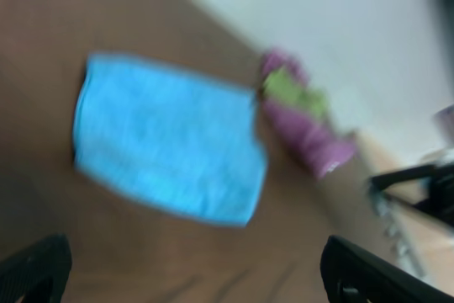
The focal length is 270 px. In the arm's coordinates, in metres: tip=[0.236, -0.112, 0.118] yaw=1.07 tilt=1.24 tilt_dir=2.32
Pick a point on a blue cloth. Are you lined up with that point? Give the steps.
Blue cloth: pixel (168, 147)
Going straight down, the gripper lands at: (53, 296)
Gap right in the image ≈ 0.074 m
Gap up in the image ≈ 0.154 m
Image right, in the arm's axes = (cos(yaw), sin(yaw)) = (cos(1.07), sin(1.07)) = (0.480, 0.877)
Image up, in the arm's axes = (-sin(yaw), cos(yaw)) = (-0.877, 0.480)
Move = gap right · image right + gap up · image up = 0.074 · (0.480, 0.877) + 0.154 · (-0.877, 0.480) = (-0.100, 0.139) m
Goal = tip + move = (0.236, -0.112) + (-0.100, 0.139) = (0.136, 0.027) m
Length of the move = √((-0.100)² + 0.139²) = 0.171 m
Lined up (within 0.02 m)? 0.171 ≥ 0.02, so no
